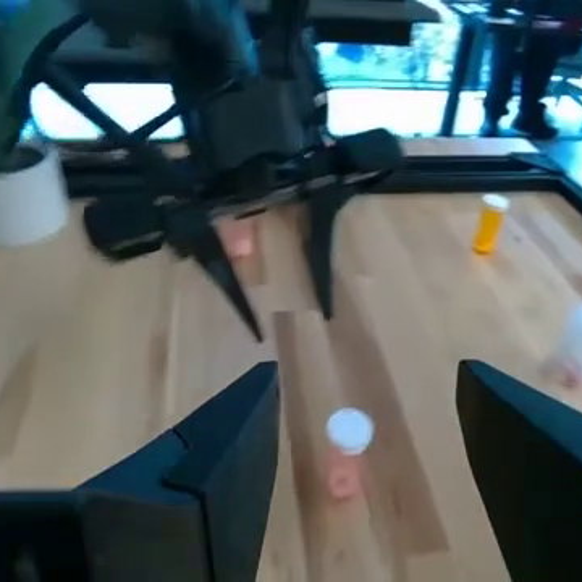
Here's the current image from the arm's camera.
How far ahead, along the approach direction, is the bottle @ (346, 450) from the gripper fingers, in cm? 14.8 centimetres
